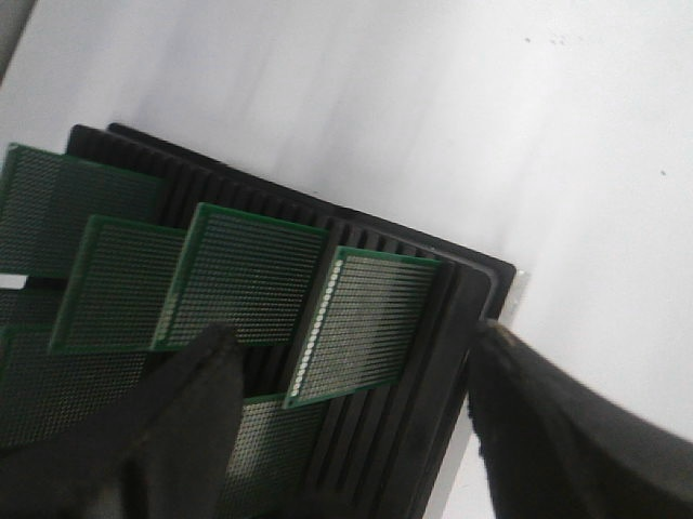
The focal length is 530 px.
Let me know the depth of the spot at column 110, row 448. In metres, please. 0.072
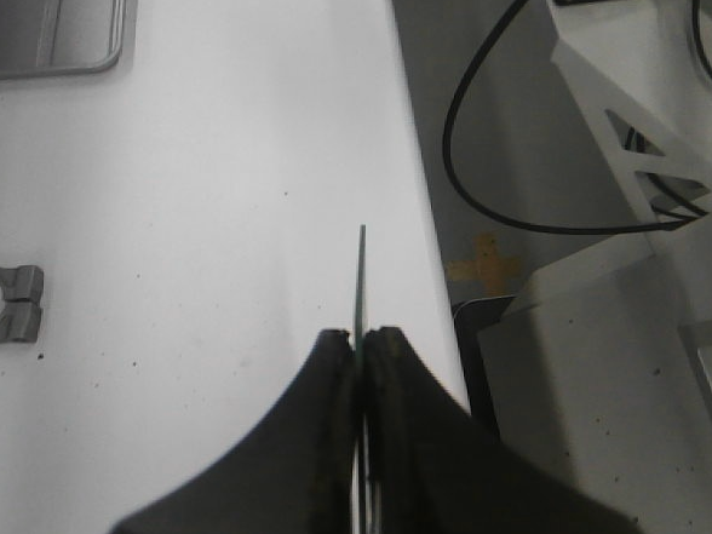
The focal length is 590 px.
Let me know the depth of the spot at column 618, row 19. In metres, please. 0.404
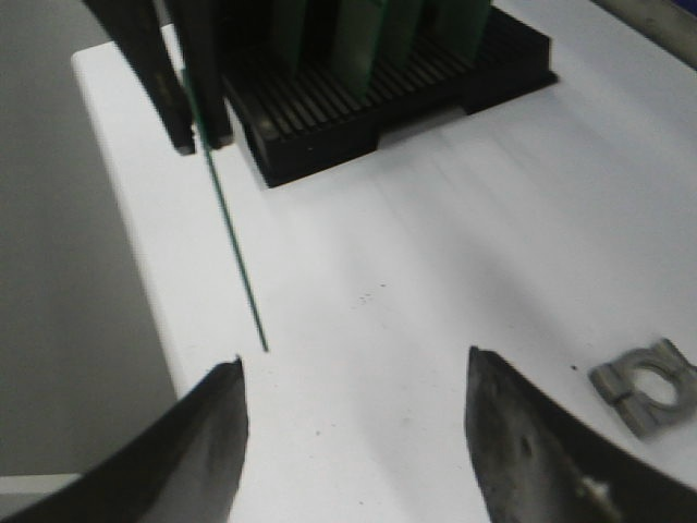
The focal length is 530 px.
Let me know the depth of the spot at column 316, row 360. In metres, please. 0.323
